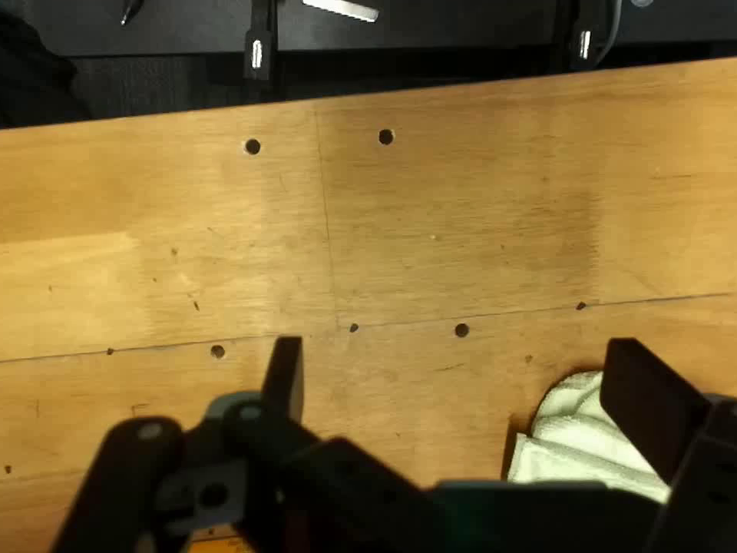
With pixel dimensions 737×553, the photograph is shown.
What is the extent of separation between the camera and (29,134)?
1.085 ft

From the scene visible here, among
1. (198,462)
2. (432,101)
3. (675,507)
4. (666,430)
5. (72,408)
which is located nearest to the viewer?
(675,507)

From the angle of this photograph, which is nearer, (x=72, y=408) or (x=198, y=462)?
(x=198, y=462)

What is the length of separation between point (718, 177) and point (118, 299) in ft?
1.257

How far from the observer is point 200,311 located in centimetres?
36.0

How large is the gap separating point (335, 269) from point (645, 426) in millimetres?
237

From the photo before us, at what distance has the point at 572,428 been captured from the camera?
1.234 feet

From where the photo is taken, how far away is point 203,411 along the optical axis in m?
0.377

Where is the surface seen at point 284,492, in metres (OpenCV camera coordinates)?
(-0.014, 0.036, 0.094)

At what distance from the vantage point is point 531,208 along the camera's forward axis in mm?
354

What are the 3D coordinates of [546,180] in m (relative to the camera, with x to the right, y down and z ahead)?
(0.109, -0.059, 0.350)

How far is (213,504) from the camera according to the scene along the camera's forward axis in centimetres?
11.2

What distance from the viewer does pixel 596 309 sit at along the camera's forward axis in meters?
0.371

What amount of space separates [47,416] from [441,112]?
0.325 m

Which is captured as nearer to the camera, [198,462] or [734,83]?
[198,462]

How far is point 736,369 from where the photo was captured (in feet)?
1.260

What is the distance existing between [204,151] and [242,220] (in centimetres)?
4.7

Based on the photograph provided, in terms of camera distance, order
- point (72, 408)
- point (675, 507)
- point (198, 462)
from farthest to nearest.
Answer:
point (72, 408) → point (198, 462) → point (675, 507)

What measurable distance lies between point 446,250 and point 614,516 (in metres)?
0.273

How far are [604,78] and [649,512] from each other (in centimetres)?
30.7

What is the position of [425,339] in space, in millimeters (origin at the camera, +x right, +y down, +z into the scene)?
(37, 41, 371)

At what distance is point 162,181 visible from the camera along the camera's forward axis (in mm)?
341

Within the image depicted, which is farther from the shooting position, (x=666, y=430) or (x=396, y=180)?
(x=396, y=180)
